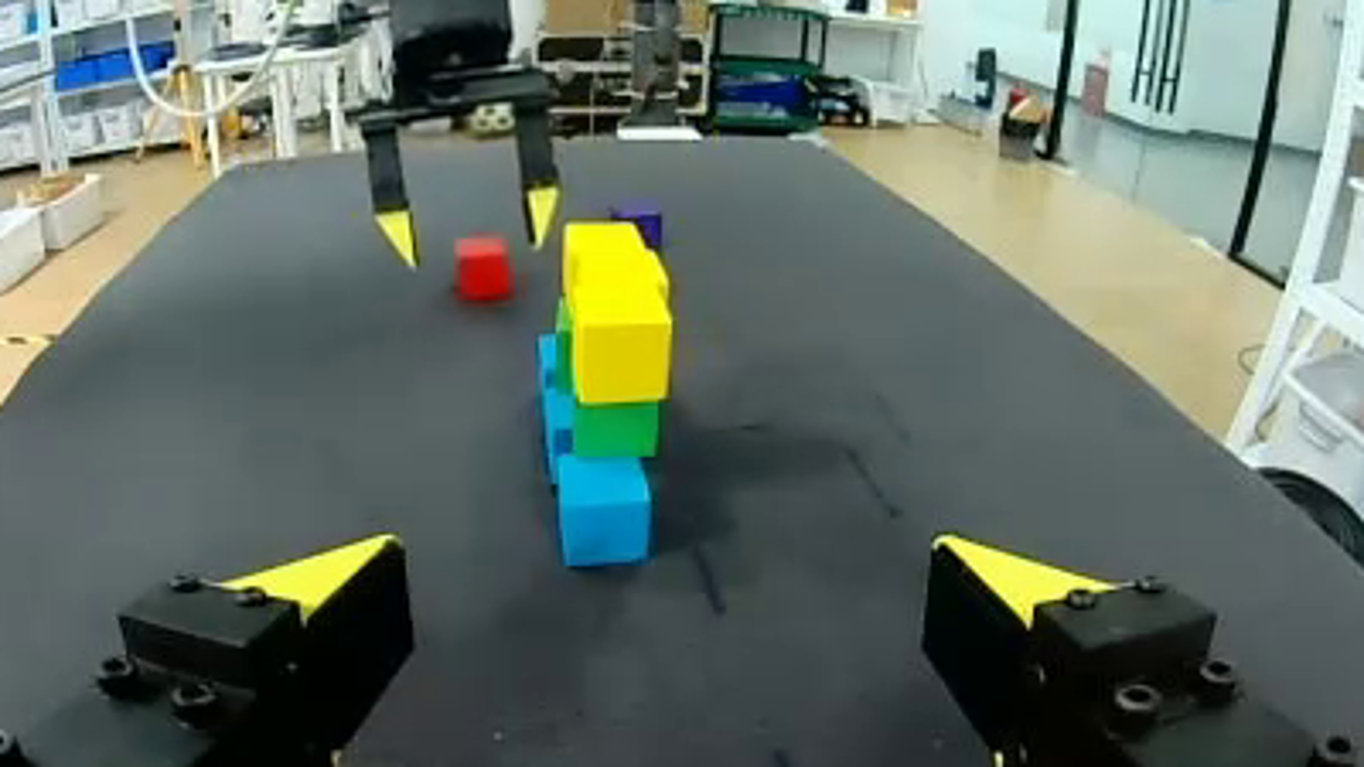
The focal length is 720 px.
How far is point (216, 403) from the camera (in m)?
0.306
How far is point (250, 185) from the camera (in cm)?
61.2
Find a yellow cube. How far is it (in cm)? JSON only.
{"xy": [622, 318], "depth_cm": 22.7}
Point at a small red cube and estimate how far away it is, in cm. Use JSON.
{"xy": [479, 253], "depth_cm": 42.2}
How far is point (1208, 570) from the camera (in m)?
0.233
